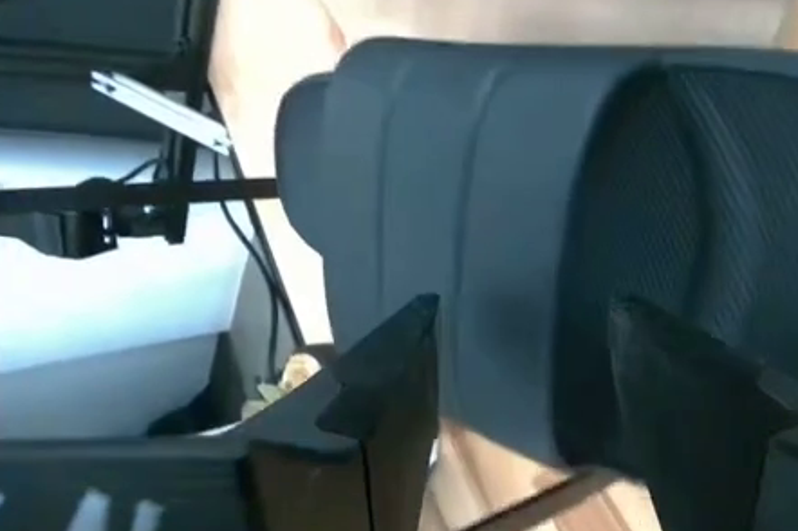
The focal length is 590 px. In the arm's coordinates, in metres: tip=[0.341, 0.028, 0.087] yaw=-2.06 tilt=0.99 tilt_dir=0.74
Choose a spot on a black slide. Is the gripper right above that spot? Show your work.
Black slide: at (764, 188)
Going straight down, the gripper lands at: (592, 304)
Error right in the image: about 0.024 m
Error up in the image: about 0.024 m
Image right, in the arm's axes = (cos(yaw), sin(yaw)) = (cos(-2.06), sin(-2.06)) = (-0.470, -0.883)
Image up, in the arm's axes = (-sin(yaw), cos(yaw)) = (0.883, -0.470)
Move = error right * image right + error up * image up = 0.024 * (-0.470, -0.883) + 0.024 * (0.883, -0.470) = (0.010, -0.032) m
Target = tip + move = (0.341, 0.028) + (0.010, -0.032) = (0.351, -0.004) m
Distance to move = sqrt(0.010^2 + (-0.032)^2) = 0.034 m
Lined up (within 0.02 m)? 0.034 >= 0.02, so no
